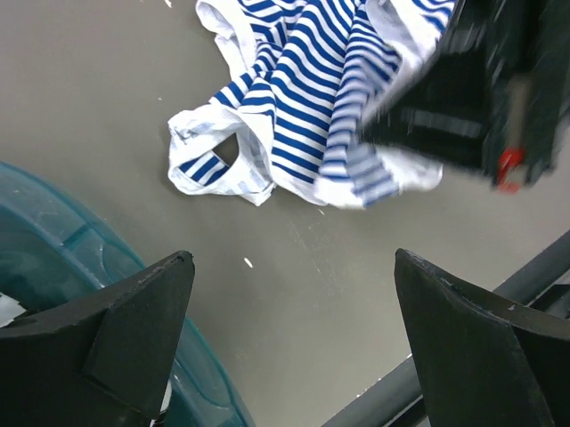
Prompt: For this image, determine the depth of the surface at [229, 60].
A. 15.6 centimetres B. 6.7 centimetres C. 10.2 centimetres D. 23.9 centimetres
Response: D

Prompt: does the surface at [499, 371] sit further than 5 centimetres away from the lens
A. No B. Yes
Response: B

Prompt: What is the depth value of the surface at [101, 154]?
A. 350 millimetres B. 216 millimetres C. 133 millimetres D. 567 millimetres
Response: B

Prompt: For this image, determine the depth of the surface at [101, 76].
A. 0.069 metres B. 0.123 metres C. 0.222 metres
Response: C

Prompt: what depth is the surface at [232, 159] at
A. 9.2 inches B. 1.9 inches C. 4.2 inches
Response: A

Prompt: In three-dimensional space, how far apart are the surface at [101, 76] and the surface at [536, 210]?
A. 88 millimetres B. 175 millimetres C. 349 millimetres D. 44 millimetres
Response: C

